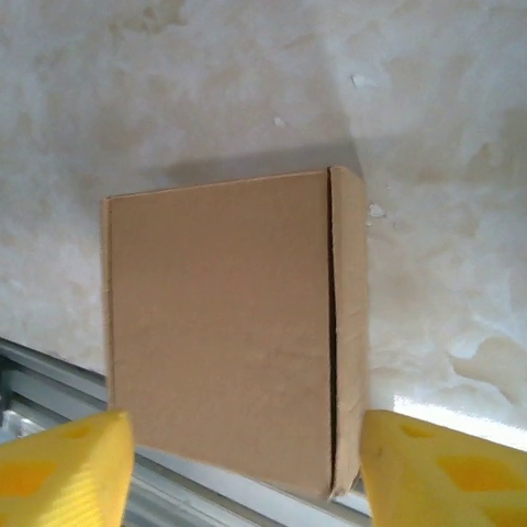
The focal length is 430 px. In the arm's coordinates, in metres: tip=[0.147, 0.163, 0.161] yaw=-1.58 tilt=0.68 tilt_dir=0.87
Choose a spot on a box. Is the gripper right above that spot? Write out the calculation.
Box: pixel (237, 295)
Spot straight below the gripper: (404, 325)
Offset right in the picture ≈ -0.072 m
Offset up in the picture ≈ 0.016 m
Picture right, in the arm's axes = (cos(yaw), sin(yaw)) = (cos(-1.58), sin(-1.58)) = (-0.009, -1.000)
Picture up, in the arm's axes = (-sin(yaw), cos(yaw)) = (1.000, -0.009)
Move = offset right × picture right + offset up × picture up = -0.072 × (-0.009, -1.000) + 0.016 × (1.000, -0.009) = (0.017, 0.072) m
New position = tip + move = (0.147, 0.163) + (0.017, 0.072) = (0.164, 0.235) m
Distance to move = √(0.017² + 0.072²) = 0.074 m
Lined up (within 0.02 m)? 0.074 ≥ 0.02, so no
